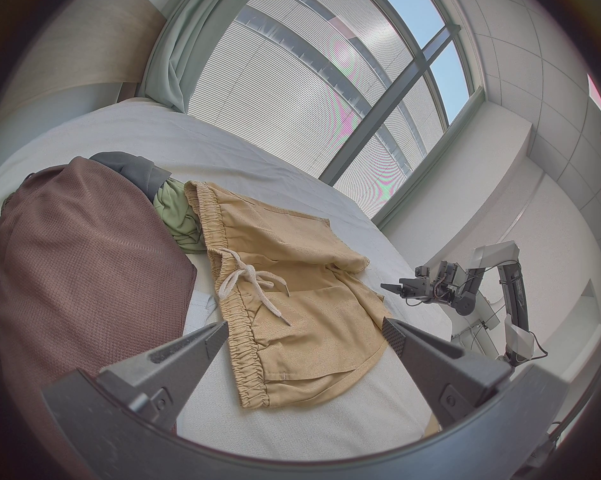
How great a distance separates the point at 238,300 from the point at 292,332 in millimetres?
82

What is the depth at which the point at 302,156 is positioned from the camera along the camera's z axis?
1.309m

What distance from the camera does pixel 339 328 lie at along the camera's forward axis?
0.864 feet

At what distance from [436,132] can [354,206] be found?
1.574 metres

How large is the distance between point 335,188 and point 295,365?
1.575 m

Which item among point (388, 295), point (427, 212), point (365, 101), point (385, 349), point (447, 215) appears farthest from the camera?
point (427, 212)

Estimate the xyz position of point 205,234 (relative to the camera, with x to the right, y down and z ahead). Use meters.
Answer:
(-0.122, -0.007, 0.196)

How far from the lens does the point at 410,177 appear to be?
169.4cm

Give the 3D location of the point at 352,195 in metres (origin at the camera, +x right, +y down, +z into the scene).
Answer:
(0.564, -0.483, 1.719)

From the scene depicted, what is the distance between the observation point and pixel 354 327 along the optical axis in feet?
0.918

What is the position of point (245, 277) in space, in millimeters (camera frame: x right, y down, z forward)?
(-76, 52, 217)

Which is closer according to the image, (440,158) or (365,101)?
(365,101)

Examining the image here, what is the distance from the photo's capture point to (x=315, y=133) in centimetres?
119.3

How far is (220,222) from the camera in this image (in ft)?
0.693

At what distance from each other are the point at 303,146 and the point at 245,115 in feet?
1.703

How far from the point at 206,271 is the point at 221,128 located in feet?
3.648

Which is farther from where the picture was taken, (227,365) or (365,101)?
(365,101)

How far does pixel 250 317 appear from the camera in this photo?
0.184 m

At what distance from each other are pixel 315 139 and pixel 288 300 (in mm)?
1361

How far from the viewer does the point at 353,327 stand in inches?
11.04

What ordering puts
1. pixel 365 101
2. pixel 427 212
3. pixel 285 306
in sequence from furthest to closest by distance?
pixel 427 212 > pixel 365 101 > pixel 285 306

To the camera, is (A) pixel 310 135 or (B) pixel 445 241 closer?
(A) pixel 310 135

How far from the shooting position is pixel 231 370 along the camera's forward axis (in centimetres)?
13.8
